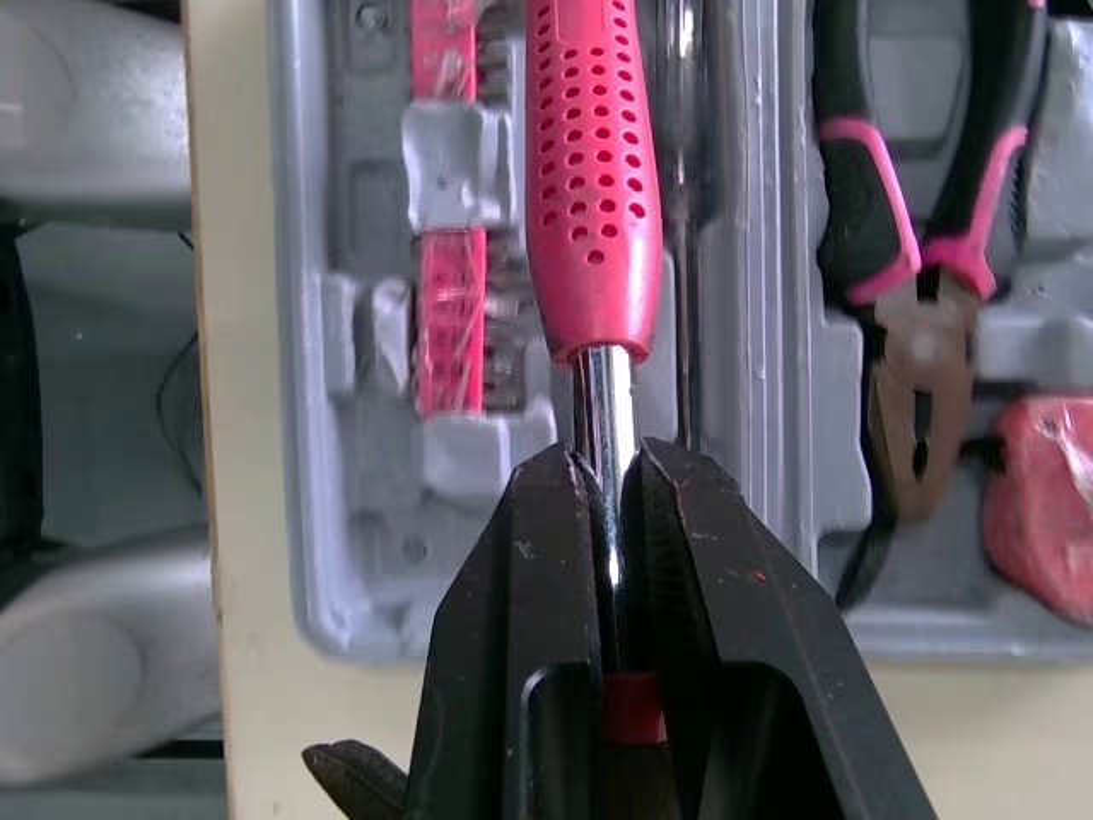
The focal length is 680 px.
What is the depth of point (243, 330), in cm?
18.9
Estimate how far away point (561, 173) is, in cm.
10.2
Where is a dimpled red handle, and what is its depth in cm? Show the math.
Position in the image: (593, 197)
Edge pixels: (529, 181), (657, 178)
Span in pixels = √((657 - 529)² + (181 - 178)²) = 128 px
True span ≈ 2.0 cm
Depth = focal length × true span / span in pixels = 680 × 2.0 / 128 = 10.6 cm
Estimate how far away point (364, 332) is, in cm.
17.3
